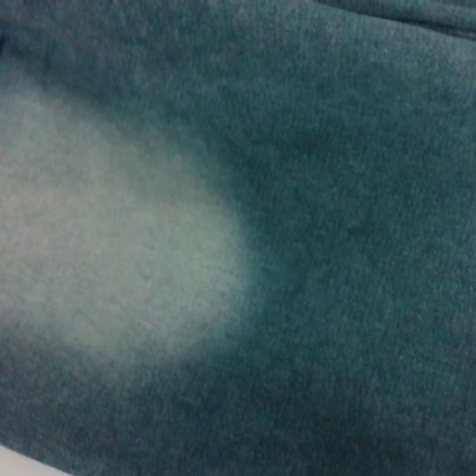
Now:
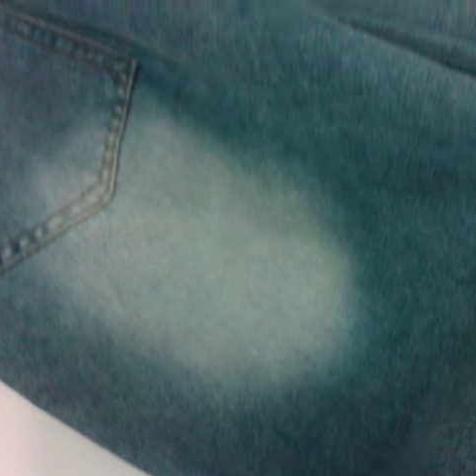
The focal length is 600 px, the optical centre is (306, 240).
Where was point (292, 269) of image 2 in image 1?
[181, 236]
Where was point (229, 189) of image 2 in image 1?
[108, 159]
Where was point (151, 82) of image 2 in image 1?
[17, 54]
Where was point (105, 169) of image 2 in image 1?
out of view
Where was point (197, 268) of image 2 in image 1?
[80, 245]
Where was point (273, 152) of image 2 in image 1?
[153, 116]
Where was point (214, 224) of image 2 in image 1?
[95, 197]
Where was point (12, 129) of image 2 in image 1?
out of view
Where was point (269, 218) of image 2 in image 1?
[154, 185]
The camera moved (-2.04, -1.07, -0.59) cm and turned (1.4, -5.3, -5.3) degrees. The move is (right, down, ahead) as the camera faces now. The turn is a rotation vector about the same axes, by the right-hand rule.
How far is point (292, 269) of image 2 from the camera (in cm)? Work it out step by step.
Same point in image 1: (181, 236)
Lens distortion: small
With the camera's turn undone = (181, 236) rotated by (-1.4, 5.3, 5.3) degrees = (238, 242)
Shift in x = 238 - 292 = -54 px
Pixels from centre = 238 - 306 = -68 px
Depth = (focal length × move right - pixels from centre × move ahead) / shift = (600 × (-2.04) - (-68) × (-0.59)) / (-54) = (-1224 - 40.12) / (-54) = -1264.12 / (-54) = 23.4 cm
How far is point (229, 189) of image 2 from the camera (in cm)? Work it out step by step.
Same point in image 1: (108, 159)
Lens distortion: small
With the camera's turn undone = (108, 159) rotated by (-1.4, 5.3, 5.3) degrees = (176, 161)
Shift in x = 176 - 229 = -53 px
Pixels from centre = 176 - 306 = -130 px
Depth = (focal length × move right - pixels from centre × move ahead) / shift = (600 × (-2.04) - (-130) × (-0.59)) / (-53) = (-1224 - 76.7) / (-53) = -1300.7 / (-53) = 24.5 cm
